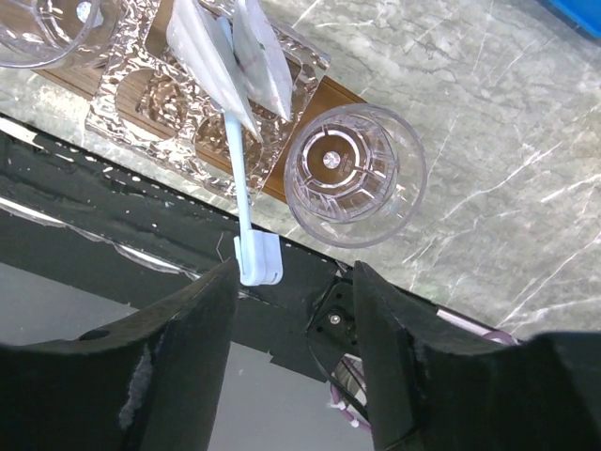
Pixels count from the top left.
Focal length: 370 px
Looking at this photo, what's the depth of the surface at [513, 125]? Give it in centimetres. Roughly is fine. It's roughly 33 cm from the lens.
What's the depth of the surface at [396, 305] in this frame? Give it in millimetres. Maybe 95 mm.
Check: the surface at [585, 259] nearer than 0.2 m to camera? No
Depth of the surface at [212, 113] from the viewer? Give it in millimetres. That's 204 mm.
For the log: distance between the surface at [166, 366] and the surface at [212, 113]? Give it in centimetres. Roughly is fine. The distance is about 16 cm.
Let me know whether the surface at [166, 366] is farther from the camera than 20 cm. No
